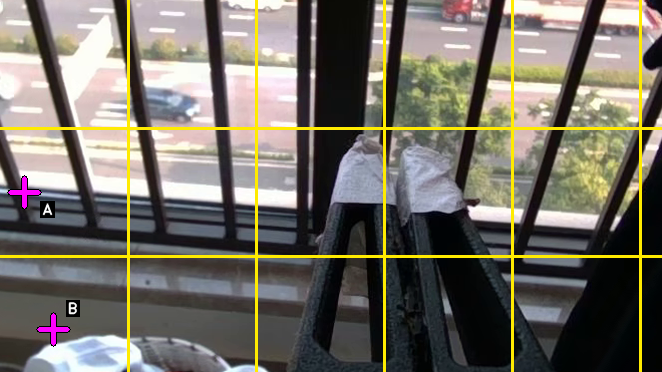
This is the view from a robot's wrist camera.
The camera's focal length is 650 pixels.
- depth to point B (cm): 125.8
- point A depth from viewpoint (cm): 118.3
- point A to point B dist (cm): 27.5
